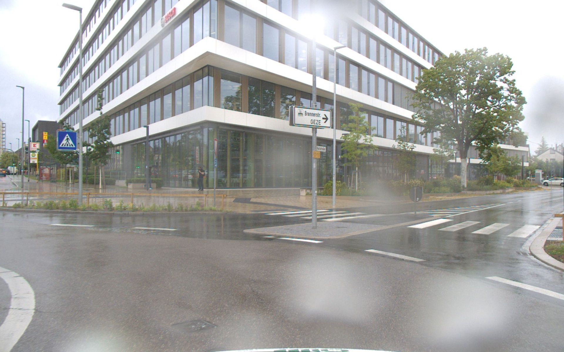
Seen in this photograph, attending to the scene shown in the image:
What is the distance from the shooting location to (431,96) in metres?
46.8

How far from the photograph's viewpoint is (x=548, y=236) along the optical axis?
1338cm

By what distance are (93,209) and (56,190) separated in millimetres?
2019

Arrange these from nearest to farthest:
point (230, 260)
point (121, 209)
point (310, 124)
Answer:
point (230, 260) → point (310, 124) → point (121, 209)

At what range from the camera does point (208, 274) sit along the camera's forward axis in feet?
24.0

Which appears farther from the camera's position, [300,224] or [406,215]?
[406,215]

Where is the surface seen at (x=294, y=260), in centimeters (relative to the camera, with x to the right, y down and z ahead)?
(14, 153, 866)

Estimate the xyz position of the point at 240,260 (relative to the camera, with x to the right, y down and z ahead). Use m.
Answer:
(-0.84, 1.50, 8.58)

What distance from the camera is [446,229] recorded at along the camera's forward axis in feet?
49.0

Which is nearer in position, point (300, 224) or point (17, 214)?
point (300, 224)

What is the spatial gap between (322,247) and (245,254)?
2005 millimetres

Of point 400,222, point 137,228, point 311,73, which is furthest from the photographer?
point 311,73

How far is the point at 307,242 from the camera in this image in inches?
438

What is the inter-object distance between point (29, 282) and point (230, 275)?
2.76 m

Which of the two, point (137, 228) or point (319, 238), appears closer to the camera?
point (319, 238)

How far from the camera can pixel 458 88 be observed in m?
44.0

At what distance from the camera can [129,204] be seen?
20.5m

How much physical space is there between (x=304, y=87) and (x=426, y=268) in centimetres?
3896

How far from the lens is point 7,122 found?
1874cm

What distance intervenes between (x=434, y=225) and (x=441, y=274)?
8906 millimetres

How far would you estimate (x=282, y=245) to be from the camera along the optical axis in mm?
10793

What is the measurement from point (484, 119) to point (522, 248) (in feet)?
142

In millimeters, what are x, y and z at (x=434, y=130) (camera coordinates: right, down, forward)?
(16001, -4430, 51451)
